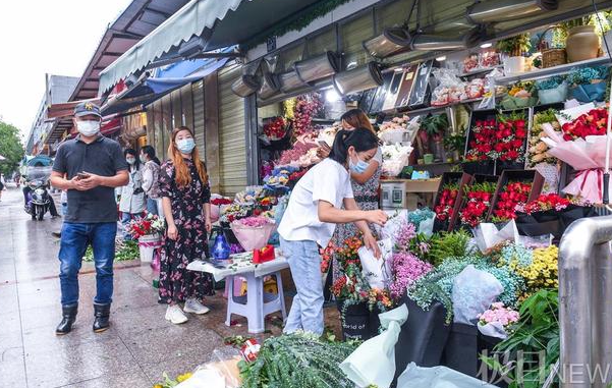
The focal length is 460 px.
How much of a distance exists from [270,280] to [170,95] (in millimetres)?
8407

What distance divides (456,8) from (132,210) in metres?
7.72

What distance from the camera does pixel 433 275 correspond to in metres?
2.89

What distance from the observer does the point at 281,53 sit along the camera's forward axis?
289 inches

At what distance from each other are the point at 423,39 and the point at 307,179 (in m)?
2.57

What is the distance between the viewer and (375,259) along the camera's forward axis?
3.16m

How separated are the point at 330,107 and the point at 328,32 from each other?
234cm

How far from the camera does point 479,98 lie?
5.33m

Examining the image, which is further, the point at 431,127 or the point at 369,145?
the point at 431,127

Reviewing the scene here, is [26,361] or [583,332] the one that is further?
[26,361]

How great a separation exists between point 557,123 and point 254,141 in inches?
212

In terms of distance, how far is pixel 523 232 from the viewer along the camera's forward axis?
2.88 m

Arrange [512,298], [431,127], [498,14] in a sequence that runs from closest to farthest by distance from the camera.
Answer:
[512,298] < [498,14] < [431,127]

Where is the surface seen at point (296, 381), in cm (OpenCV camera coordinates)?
(-5, 96, 234)

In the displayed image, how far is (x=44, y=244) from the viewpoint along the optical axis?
10.7 meters

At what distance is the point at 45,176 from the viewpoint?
66.1 feet

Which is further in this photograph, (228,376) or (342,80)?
(342,80)

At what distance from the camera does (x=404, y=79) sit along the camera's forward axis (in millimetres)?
6576

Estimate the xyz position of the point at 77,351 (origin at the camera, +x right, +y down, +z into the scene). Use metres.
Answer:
(-1.93, 1.34, 3.90)

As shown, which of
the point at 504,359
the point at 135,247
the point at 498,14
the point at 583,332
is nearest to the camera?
the point at 583,332

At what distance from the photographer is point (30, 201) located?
1835 centimetres

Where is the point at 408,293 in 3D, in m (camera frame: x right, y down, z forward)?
(0.66, 0.64, 2.92)

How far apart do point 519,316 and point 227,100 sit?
7550 millimetres
